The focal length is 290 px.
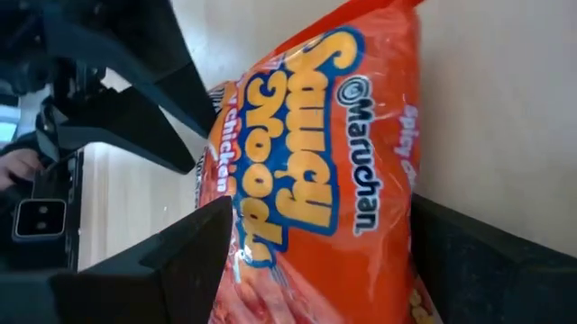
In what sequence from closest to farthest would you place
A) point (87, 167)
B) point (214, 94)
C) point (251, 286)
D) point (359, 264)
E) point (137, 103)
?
point (359, 264)
point (251, 286)
point (214, 94)
point (137, 103)
point (87, 167)

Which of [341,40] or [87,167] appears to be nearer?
[341,40]

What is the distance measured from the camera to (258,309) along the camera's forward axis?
0.340ft

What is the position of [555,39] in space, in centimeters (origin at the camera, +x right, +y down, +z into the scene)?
(7.8, -3.6, 8.6)

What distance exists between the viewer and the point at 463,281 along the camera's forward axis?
0.075m

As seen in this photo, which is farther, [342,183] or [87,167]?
[87,167]

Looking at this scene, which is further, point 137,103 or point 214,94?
point 137,103

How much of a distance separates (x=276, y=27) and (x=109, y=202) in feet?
0.833

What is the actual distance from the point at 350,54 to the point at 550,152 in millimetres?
64

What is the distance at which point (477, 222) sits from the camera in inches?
3.09

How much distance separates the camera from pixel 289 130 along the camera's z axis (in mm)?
99

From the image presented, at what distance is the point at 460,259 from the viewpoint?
3.01 inches

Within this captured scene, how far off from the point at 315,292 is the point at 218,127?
0.073 meters

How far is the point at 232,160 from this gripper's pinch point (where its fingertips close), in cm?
3.7

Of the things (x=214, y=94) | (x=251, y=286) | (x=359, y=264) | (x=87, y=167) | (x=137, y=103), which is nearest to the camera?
(x=359, y=264)

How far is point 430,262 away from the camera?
0.296 ft

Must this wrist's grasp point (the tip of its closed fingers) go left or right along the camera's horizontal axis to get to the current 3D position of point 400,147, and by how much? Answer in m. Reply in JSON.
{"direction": "right", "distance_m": 0.022}

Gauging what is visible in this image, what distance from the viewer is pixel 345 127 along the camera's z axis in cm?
8.9

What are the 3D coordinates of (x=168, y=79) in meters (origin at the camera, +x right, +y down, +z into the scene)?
(-0.052, -0.036, 0.128)

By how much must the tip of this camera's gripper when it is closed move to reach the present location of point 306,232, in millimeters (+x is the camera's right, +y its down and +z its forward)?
(-5, 3, -17)

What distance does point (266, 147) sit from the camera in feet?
0.339

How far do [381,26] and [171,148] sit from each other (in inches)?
5.08

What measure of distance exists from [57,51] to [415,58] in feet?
0.533

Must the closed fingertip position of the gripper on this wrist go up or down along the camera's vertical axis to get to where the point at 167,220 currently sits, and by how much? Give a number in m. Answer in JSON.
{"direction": "down", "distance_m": 0.025}

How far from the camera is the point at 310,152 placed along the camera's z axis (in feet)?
0.306

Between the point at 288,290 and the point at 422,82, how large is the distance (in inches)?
3.48

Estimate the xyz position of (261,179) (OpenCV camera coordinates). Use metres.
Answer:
(-0.009, 0.006, 0.103)
